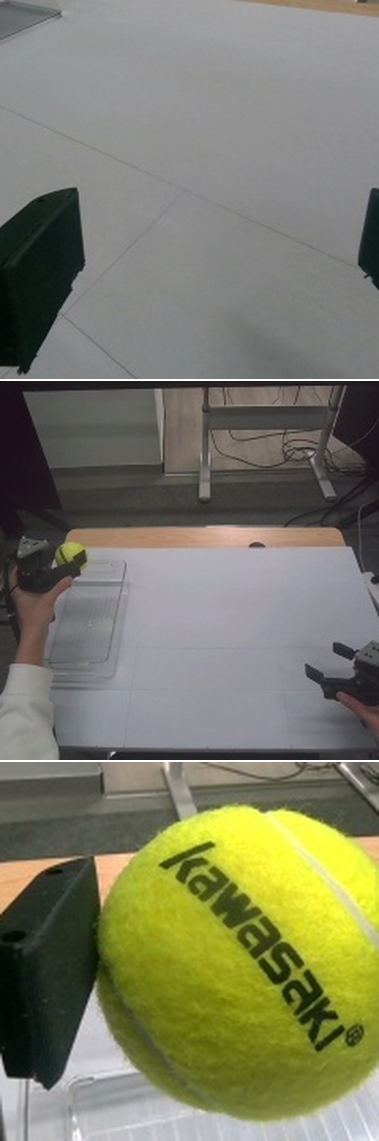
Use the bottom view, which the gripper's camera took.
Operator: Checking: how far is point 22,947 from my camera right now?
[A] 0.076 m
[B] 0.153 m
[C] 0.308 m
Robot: A
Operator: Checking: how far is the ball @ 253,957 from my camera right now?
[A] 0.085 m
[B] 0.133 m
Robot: A
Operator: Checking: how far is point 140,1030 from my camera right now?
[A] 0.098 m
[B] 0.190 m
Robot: A
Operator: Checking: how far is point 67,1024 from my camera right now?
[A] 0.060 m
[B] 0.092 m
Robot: B
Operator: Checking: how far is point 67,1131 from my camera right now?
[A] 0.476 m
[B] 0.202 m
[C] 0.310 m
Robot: B
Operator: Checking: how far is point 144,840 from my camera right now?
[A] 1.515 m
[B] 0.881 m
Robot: A
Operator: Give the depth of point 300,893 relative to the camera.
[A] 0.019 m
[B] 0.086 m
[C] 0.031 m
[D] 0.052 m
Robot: B
